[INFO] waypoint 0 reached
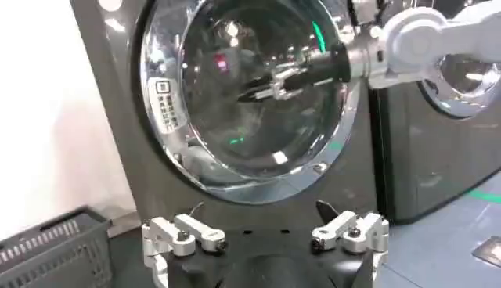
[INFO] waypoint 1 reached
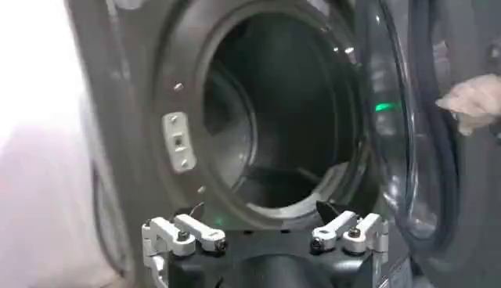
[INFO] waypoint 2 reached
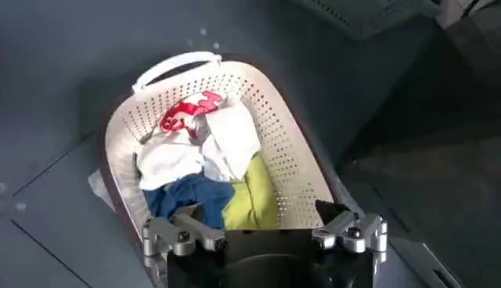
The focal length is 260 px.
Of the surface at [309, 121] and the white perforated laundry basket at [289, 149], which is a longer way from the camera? surface at [309, 121]
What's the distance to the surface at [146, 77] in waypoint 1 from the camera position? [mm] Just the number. 341
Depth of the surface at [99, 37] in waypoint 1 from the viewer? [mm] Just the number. 326
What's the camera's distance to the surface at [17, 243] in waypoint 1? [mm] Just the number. 846
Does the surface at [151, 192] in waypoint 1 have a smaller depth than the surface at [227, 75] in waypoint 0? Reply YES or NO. YES
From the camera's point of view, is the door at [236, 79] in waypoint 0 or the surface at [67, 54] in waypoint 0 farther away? surface at [67, 54] in waypoint 0
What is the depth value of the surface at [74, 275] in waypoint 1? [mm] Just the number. 944
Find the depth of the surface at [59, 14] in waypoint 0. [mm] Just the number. 1047
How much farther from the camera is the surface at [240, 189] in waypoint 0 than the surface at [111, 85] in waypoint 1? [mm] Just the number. 213
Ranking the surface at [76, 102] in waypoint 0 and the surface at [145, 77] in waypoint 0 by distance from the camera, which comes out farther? surface at [76, 102] in waypoint 0
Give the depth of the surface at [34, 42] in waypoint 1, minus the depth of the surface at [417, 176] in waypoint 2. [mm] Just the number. 431
